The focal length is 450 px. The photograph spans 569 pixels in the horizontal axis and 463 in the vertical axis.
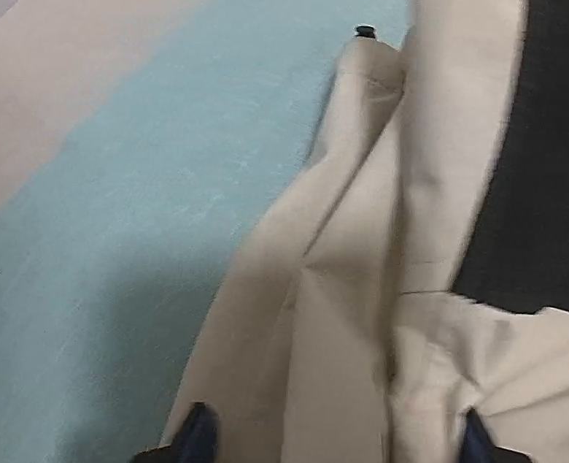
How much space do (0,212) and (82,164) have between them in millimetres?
56

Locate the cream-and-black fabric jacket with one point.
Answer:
(541, 278)

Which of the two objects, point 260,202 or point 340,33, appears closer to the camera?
point 260,202

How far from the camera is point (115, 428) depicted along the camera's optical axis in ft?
0.529

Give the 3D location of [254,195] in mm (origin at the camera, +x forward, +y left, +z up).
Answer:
(203, 13, 16)

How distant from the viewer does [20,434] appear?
154mm

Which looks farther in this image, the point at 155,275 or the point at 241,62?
the point at 241,62

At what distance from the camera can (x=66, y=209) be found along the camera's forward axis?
0.208 meters

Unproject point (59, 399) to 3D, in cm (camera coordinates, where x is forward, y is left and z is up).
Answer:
(16.3, 9.6, -6.5)

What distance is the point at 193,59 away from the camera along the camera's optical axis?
0.794 feet

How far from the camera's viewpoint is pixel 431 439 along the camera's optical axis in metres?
0.087

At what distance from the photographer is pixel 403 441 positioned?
0.088 m

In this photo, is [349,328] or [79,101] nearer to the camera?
[349,328]

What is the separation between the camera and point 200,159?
0.208 metres

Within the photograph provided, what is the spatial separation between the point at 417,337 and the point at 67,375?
0.146m

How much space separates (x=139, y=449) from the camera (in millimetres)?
159

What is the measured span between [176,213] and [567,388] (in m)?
0.166

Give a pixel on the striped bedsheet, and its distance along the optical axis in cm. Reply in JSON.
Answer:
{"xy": [90, 204], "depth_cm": 20.5}
